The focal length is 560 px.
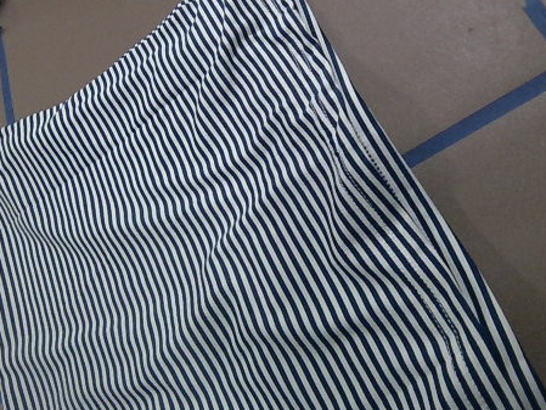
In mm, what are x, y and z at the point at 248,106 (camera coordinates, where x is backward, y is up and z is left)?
(-387, 68, 17)

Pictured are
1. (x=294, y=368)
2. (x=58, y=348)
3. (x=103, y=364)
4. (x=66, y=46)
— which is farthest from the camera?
(x=66, y=46)

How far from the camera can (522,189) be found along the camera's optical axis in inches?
11.23

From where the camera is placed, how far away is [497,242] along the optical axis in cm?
28.6

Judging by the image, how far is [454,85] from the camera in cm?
31.8

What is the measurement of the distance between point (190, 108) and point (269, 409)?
215 millimetres

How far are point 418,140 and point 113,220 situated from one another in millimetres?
226

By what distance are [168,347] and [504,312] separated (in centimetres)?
20.0

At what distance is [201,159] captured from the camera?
398mm

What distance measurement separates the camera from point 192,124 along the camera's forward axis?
40.8cm

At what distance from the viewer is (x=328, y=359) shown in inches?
12.24

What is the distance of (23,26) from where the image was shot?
54.9 cm

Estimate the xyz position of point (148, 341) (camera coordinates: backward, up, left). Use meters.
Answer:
(-0.370, -0.088, 0.080)

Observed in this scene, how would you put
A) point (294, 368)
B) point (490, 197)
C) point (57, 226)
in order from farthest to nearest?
point (57, 226)
point (294, 368)
point (490, 197)

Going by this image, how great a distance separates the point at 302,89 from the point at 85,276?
0.691ft

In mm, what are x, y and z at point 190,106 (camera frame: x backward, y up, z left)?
(-412, 72, 61)

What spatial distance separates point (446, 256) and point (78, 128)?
12.13 inches

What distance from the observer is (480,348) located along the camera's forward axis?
25.8 centimetres

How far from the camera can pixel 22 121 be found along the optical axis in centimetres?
48.7

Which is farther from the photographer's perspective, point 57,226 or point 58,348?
point 57,226

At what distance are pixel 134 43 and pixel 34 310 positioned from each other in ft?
0.74

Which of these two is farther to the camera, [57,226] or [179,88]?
[57,226]
